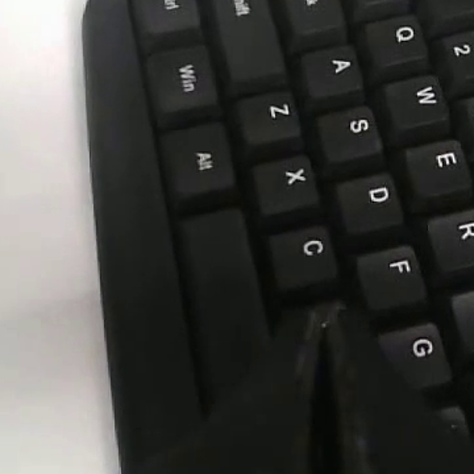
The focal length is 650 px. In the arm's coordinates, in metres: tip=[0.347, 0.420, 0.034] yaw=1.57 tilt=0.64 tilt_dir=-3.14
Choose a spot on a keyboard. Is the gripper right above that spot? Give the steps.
Keyboard: at (377, 116)
Going straight down, the gripper lands at: (318, 392)
Error right in the picture ≈ 0.015 m
Error up in the picture ≈ 0.069 m
Picture right, in the arm's axes = (cos(yaw), sin(yaw)) = (cos(1.57), sin(1.57)) = (0.001, 1.000)
Picture up, in the arm's axes = (-sin(yaw), cos(yaw)) = (-1.000, 0.001)
Move = error right × picture right + error up × picture up = 0.015 × (0.001, 1.000) + 0.069 × (-1.000, 0.001) = (-0.069, 0.015) m
New position = tip + move = (0.347, 0.420) + (-0.069, 0.015) = (0.278, 0.435) m
Length of the move = √((-0.069)² + 0.015²) = 0.071 m
Lined up (within 0.02 m)? 0.071 ≥ 0.02, so no
